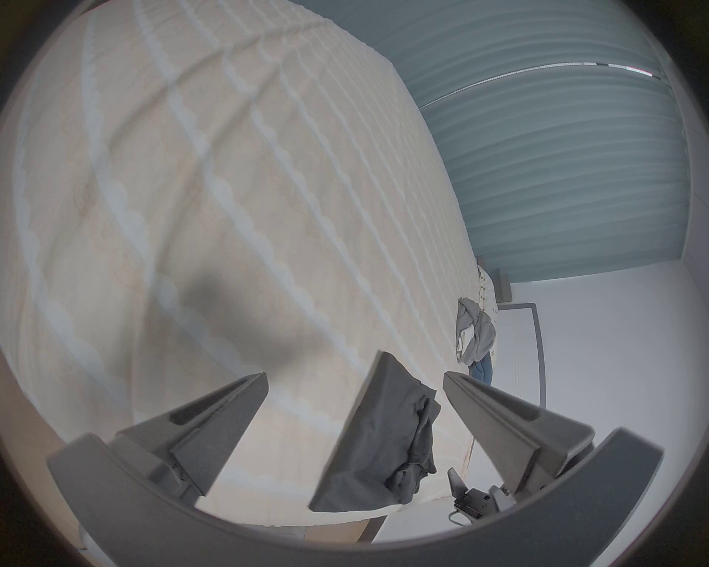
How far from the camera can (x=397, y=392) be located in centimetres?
24.1

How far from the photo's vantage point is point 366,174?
10.67 inches

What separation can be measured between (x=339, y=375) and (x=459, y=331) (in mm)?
532

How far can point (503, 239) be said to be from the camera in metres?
1.32

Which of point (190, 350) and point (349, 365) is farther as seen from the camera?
point (349, 365)

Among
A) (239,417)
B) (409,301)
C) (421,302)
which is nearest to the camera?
(239,417)

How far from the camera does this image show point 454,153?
1070 millimetres

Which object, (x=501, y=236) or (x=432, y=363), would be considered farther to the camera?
(x=501, y=236)

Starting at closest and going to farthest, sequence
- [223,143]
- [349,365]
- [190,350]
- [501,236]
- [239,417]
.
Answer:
[239,417], [190,350], [223,143], [349,365], [501,236]

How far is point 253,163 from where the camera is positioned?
13.9cm

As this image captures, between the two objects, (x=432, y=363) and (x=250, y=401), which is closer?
(x=250, y=401)

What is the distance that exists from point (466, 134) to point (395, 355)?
4.775ft

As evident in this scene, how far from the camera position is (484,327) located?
0.59 metres

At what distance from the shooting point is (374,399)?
20.5 centimetres

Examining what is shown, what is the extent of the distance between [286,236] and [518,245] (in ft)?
6.07

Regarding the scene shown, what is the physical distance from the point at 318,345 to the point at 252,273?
0.290ft

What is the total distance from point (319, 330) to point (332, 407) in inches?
3.29

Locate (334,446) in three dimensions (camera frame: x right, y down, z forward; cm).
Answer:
(-2.1, 17.5, 16.8)

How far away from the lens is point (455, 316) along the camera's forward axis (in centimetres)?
59.0

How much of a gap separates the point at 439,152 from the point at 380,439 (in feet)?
5.09

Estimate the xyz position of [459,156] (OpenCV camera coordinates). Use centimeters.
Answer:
(73.5, -88.4, 107.0)

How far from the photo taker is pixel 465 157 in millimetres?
1053

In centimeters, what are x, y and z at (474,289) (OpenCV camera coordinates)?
(71.7, 3.5, 101.9)
